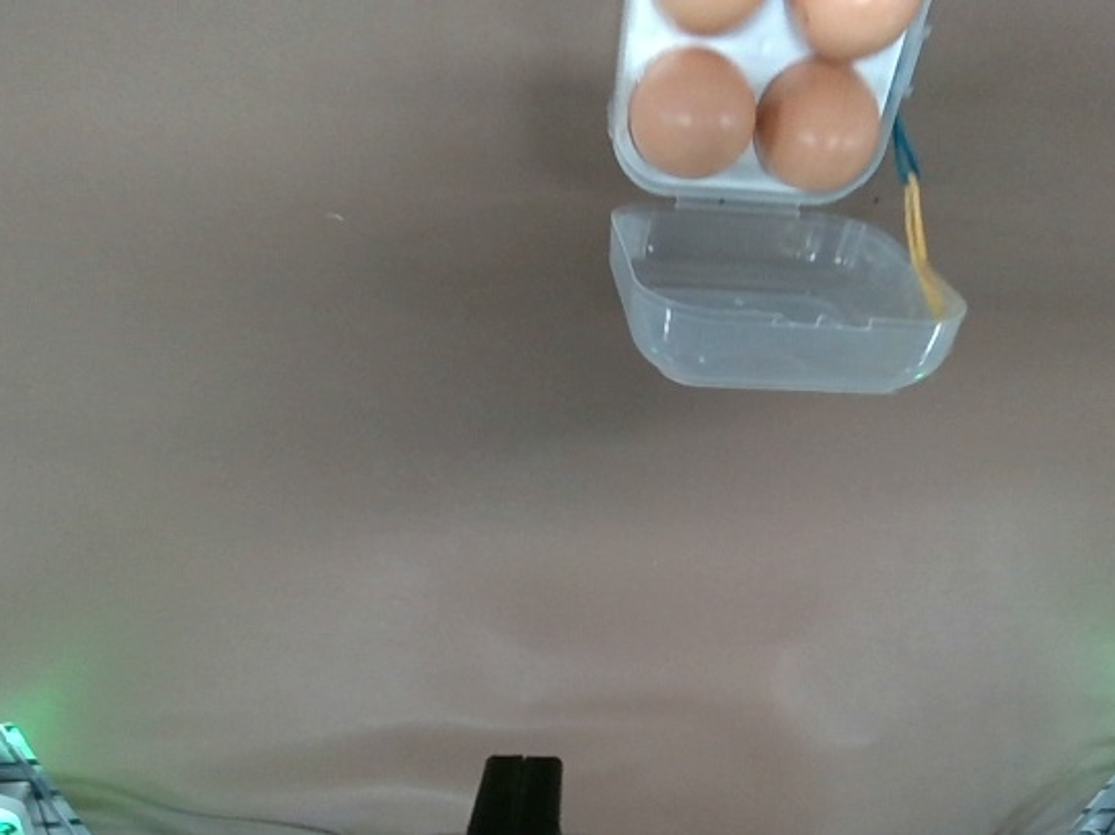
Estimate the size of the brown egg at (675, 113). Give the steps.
Real span ≈ 4.2 cm
Endpoints: (630, 113), (753, 113)
Span in the image = 753 - 630 = 123 px
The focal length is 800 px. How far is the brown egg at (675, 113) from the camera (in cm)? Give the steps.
Depth = focal length × real span / span in the image = 800 × 4.2 / 123 = 27.3 cm
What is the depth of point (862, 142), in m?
0.271
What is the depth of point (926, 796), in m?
0.685
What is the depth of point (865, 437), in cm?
42.3
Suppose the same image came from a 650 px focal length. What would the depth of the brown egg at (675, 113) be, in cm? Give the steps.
Depth = focal length × real span / span in the image = 650 × 4.2 / 123 = 22.2 cm
